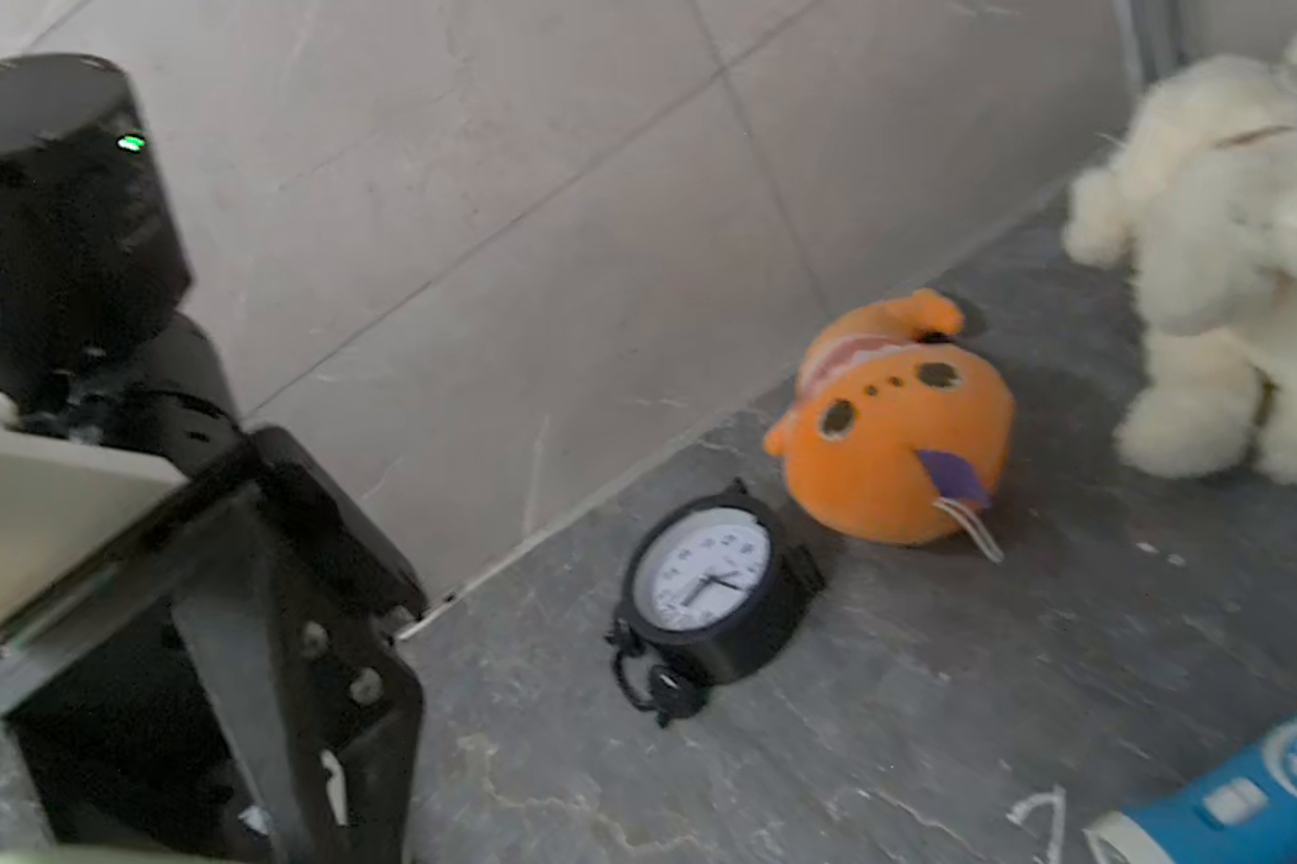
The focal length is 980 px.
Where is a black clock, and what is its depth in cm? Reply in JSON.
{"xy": [719, 584], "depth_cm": 56.5}
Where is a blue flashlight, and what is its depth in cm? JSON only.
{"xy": [1186, 851], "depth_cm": 34.5}
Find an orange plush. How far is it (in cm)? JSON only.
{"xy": [884, 444], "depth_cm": 48.9}
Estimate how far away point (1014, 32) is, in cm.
68.5
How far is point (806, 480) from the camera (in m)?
0.526
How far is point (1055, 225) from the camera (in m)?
0.650
